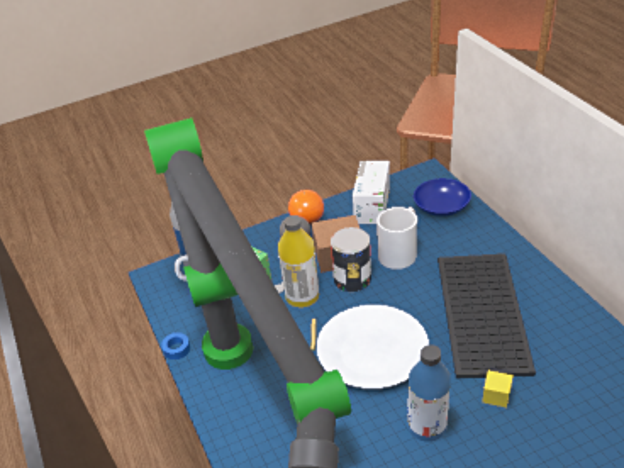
Say the depth of the mug at (397, 243).
a. 0.38m
b. 0.74m
c. 2.79m
d. 1.44m
-> d
So how far is the bowl at (441, 197) from the box at (372, 190)?
a. 0.34m
b. 0.17m
c. 0.66m
d. 1.29m
-> b
Check if the can at (351, 260) is closer to camera than the bowl at (441, 197).
a. No
b. Yes
-> b
Which is nearest the camera out of the box at (372, 190) and the point at (253, 297)?
a. the box at (372, 190)
b. the point at (253, 297)
-> b
Next: the point at (409, 183) or the point at (473, 292), which is closer to the camera?
a. the point at (473, 292)
b. the point at (409, 183)
-> a
How far away from the viewer does the point at (250, 258) sit?
a. 2.14m
b. 1.09m
-> b
how far is the can at (351, 260) from the mug at (397, 243) in real life
a. 0.21m
b. 0.11m
-> b
